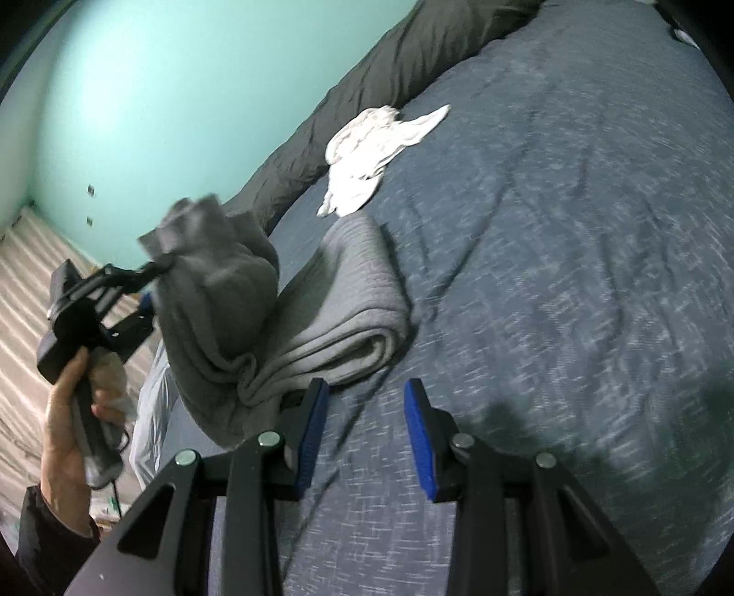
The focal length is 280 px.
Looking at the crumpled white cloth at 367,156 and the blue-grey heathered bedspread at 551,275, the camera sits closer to the blue-grey heathered bedspread.
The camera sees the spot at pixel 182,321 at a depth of 8.7 inches.
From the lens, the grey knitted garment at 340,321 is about 9.1 inches away.
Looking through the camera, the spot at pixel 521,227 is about 7.3 inches away.
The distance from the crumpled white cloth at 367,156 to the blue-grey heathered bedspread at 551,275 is 21.1 inches.
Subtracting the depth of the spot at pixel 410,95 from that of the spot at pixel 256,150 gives 15.4 inches.
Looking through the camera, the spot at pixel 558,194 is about 6.6 inches away.
